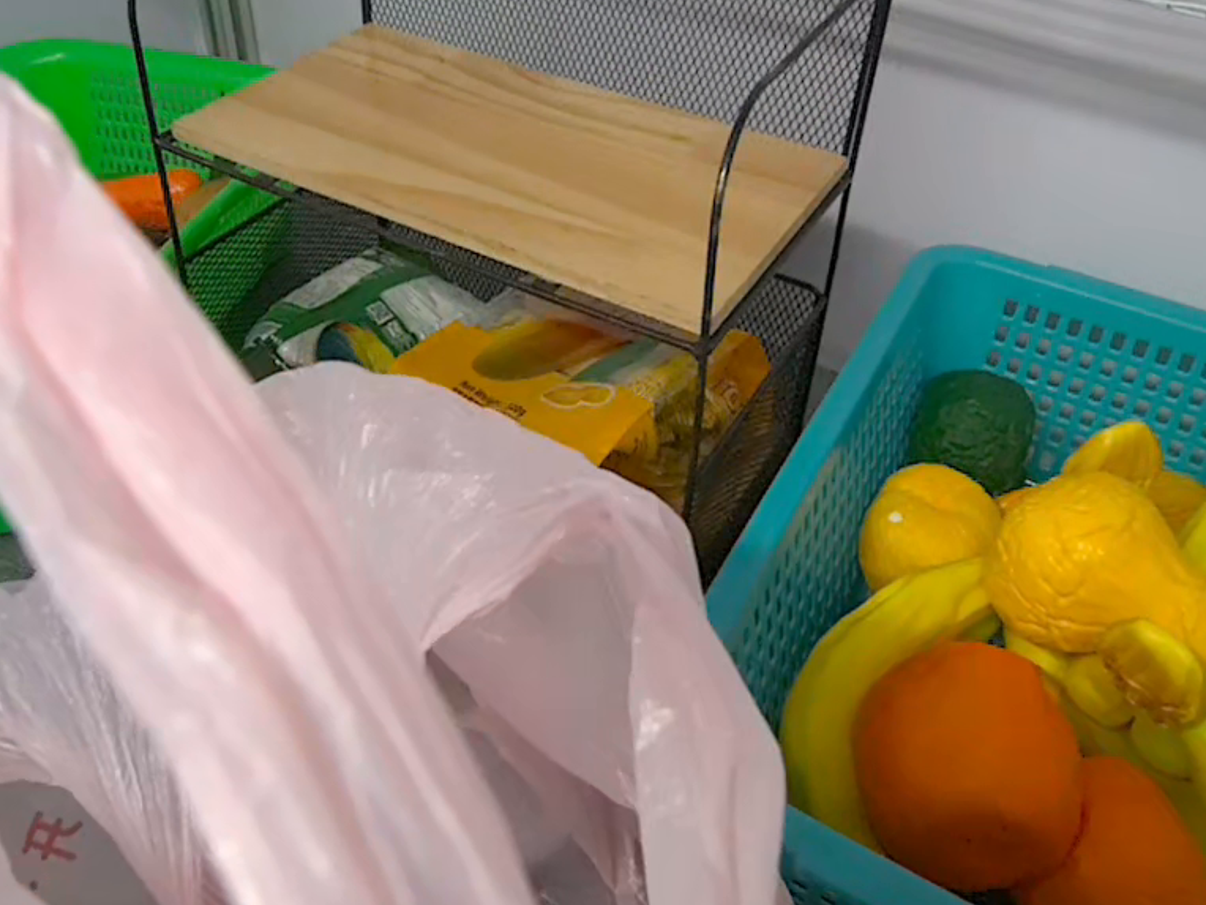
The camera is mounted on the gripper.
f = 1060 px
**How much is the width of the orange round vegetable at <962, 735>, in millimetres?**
Something like 70 mm.

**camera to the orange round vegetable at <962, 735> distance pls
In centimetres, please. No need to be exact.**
Around 35 cm.

